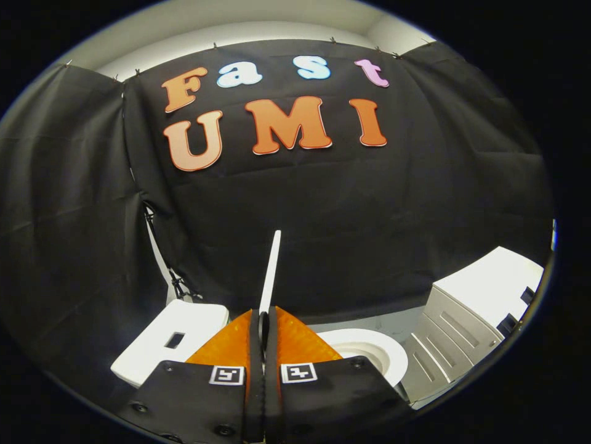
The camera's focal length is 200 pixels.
Taking depth into account, the black cloth booth wall at 355,203 and pixel 249,211 are 55.1 centimetres apart.
A string stretched from pixel 323,279 to pixel 418,157 would measure 100.3 centimetres.
From pixel 252,261 to pixel 134,250 it is 68.9 centimetres.
Seen from the camera, the black cloth booth wall at 355,203 lies at a depth of 101.8 centimetres.
Measured from the camera, pixel 252,261 is 112.2 centimetres away.
Of pixel 134,250 and pixel 206,265, the shallower in depth is pixel 134,250.
